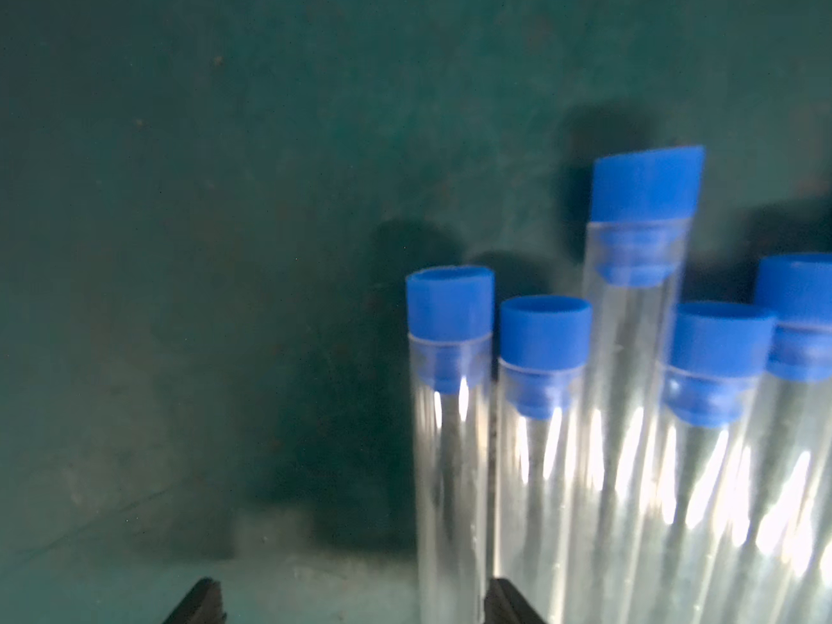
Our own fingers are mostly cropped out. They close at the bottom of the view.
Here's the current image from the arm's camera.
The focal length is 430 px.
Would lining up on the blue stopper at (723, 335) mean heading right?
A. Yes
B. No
A. Yes
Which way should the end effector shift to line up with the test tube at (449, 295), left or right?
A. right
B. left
A. right
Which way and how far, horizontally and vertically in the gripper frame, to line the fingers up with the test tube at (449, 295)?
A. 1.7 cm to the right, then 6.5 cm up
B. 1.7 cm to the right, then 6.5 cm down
A. 1.7 cm to the right, then 6.5 cm up
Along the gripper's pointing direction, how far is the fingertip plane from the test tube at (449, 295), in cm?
1.0 cm
